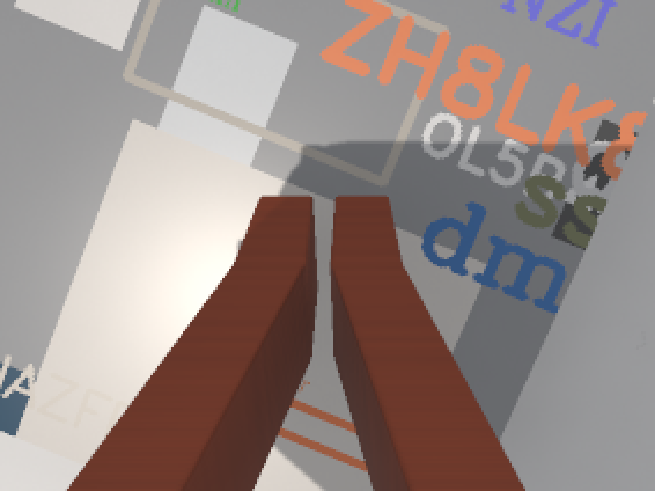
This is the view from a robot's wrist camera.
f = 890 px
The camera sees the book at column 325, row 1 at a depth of 0.164 m.
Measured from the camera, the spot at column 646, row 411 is 0.197 m away.
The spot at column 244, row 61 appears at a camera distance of 0.168 m.
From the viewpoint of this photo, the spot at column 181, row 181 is 0.175 m away.
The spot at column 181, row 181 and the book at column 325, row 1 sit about 0.045 m from each other.
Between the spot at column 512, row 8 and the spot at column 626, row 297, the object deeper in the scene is the spot at column 626, row 297.
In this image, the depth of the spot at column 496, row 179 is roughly 0.169 m.
